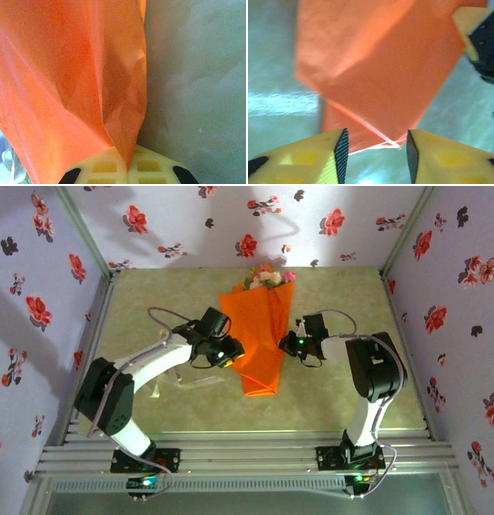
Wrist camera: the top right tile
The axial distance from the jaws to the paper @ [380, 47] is 11.2 cm.
